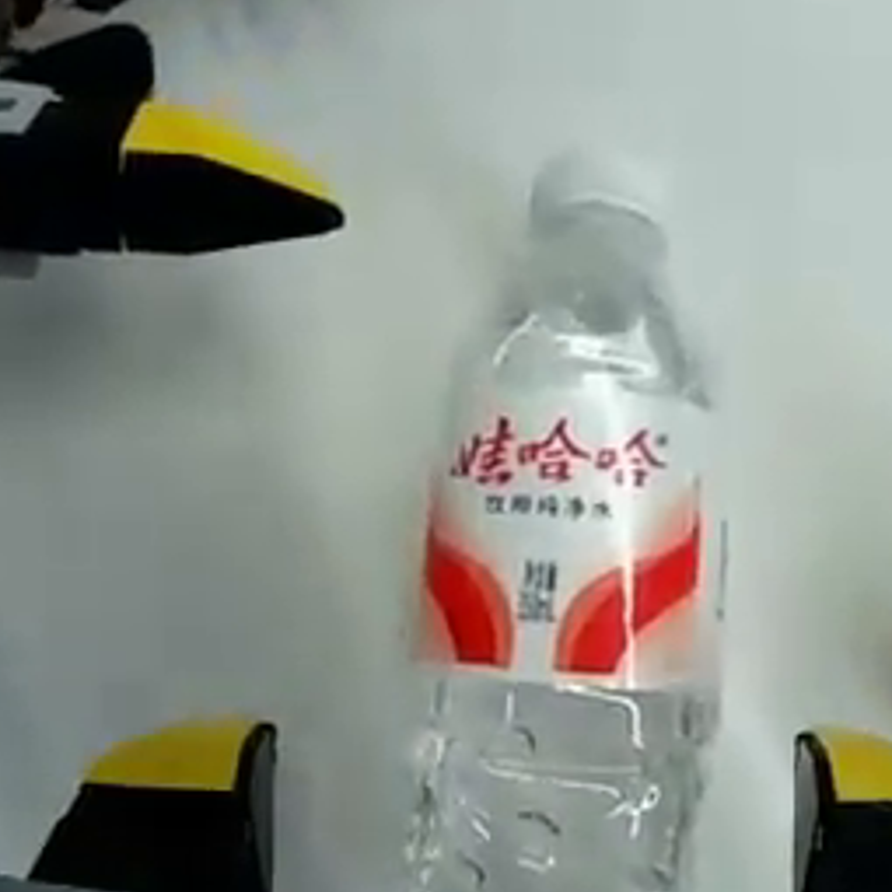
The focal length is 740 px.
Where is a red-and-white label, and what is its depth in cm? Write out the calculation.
Position in the image: (571, 529)
Endpoints: (431, 520), (717, 546)
Apparent span = √((717 - 431)² + (546 - 520)²) = 287 px
Actual span ≈ 4.7 cm
Depth = focal length · actual span / apparent span = 740 · 4.7 / 287 = 12.1 cm
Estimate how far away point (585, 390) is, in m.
0.122
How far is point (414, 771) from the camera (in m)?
0.150
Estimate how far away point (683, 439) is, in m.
0.121
